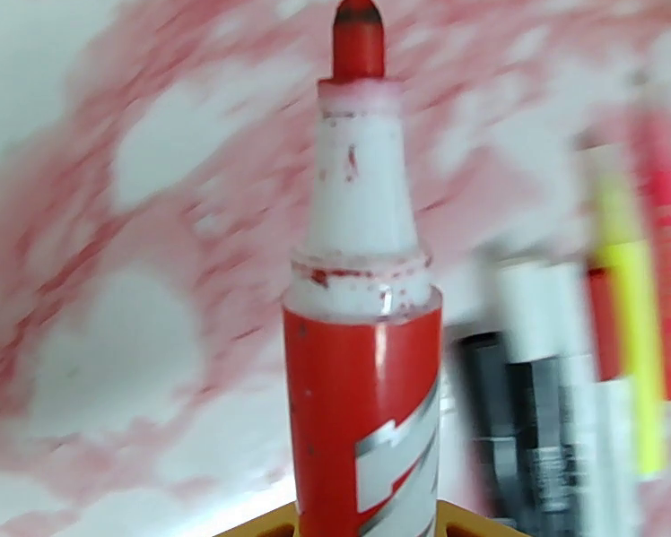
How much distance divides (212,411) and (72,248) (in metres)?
0.060

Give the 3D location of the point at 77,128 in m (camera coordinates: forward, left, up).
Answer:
(0.153, 0.071, 0.037)

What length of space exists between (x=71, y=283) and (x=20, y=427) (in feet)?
0.147

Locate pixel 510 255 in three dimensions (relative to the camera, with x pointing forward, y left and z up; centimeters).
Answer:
(19.5, -5.8, 0.4)

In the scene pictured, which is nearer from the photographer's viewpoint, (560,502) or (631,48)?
(560,502)

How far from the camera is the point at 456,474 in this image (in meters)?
0.191

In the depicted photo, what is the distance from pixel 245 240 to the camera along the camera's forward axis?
16.8cm

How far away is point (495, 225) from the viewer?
0.193m

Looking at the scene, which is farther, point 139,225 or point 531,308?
point 531,308

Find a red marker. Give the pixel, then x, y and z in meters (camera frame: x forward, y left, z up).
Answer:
(363, 408), at (0.050, -0.002, -0.012)

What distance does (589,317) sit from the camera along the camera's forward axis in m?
0.193

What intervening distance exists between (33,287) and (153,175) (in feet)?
0.151

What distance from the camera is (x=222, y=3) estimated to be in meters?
0.164

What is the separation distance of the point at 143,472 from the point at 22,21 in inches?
5.24

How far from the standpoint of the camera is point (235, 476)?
16.9cm

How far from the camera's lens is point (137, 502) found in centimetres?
16.0

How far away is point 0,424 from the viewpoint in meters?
0.147

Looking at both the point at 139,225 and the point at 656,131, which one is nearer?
the point at 139,225
